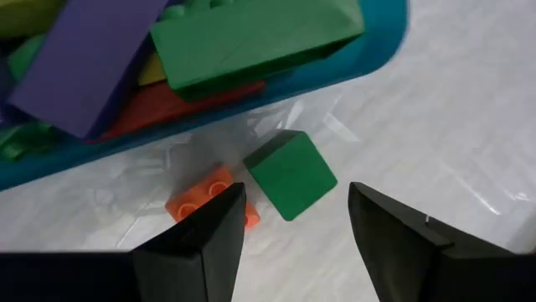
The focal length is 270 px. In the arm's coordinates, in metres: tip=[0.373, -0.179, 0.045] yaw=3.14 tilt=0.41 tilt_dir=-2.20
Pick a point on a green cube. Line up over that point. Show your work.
Green cube: pixel (291, 175)
Spot straight below the gripper: (280, 190)
Offset right in the image ≈ 0.005 m
Offset up in the image ≈ 0.007 m
Image right, in the arm's axes = (cos(yaw), sin(yaw)) = (cos(3.14), sin(3.14)) = (-1.000, 0.002)
Image up, in the arm's axes = (-sin(yaw), cos(yaw)) = (-0.002, -1.000)
Move = offset right × image right + offset up × image up = 0.005 × (-1.000, 0.002) + 0.007 × (-0.002, -1.000) = (-0.005, -0.007) m
Goal = tip + move = (0.373, -0.179) + (-0.005, -0.007) = (0.368, -0.186) m
Length of the move = √((-0.005)² + (-0.007)²) = 0.009 m
Lined up already (within 0.02 m)? 0.009 < 0.02, so yes
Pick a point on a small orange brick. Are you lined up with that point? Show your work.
Small orange brick: pixel (203, 190)
Spot straight below the gripper: (280, 190)
Offset right in the image ≈ -0.034 m
Offset up in the image ≈ -0.001 m
Image right, in the arm's axes = (cos(yaw), sin(yaw)) = (cos(3.14), sin(3.14)) = (-1.000, 0.002)
Image up, in the arm's axes = (-sin(yaw), cos(yaw)) = (-0.002, -1.000)
Move = offset right × image right + offset up × image up = -0.034 × (-1.000, 0.002) + (-0.001) × (-0.002, -1.000) = (0.034, 0.001) m
Goal = tip + move = (0.373, -0.179) + (0.034, 0.001) = (0.407, -0.178) m
Length of the move = √(0.034² + 0.001²) = 0.034 m
Lined up (within 0.02 m)? 0.034 ≥ 0.02, so no
